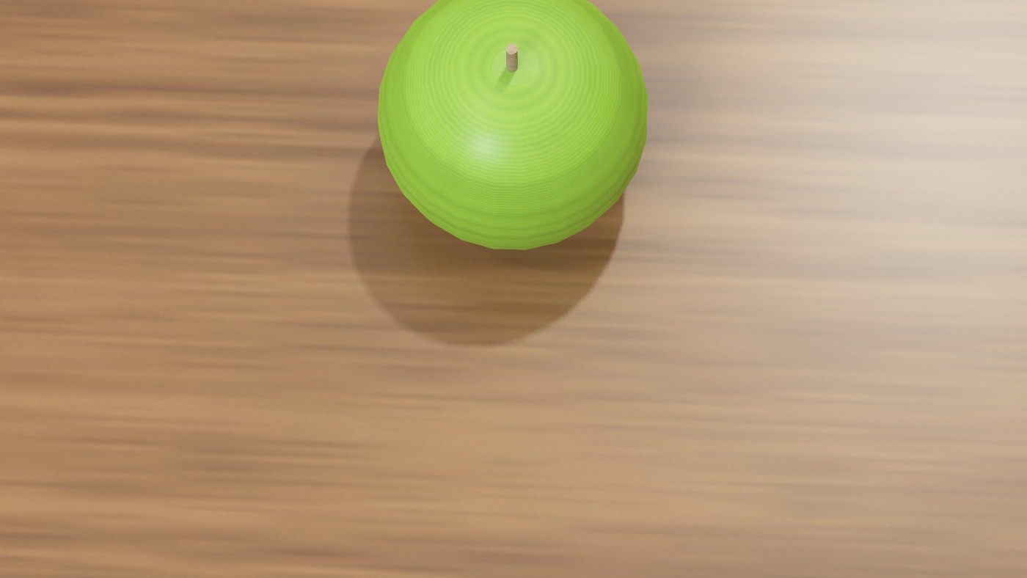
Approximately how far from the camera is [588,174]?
33.57 inches

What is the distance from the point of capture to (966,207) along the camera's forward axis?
89.5 centimetres

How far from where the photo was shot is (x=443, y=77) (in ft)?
2.787

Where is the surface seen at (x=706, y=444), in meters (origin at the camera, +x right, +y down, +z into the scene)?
(0.043, 0.035, 0.877)

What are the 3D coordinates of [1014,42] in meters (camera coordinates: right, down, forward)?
(0.116, -0.057, 0.908)

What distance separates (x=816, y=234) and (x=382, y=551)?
0.405 feet

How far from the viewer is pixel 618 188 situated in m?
0.863

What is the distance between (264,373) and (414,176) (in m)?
0.061

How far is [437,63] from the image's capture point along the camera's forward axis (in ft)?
2.794

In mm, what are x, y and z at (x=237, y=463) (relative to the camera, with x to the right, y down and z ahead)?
(-62, 39, 876)

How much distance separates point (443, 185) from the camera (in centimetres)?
85.4

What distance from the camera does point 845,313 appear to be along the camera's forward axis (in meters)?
0.887

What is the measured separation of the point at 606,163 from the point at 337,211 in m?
0.074

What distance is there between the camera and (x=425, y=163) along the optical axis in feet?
2.801

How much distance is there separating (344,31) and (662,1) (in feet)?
0.245

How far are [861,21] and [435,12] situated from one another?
0.109 metres

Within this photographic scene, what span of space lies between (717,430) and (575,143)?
0.077 m

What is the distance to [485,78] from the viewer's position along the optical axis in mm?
847
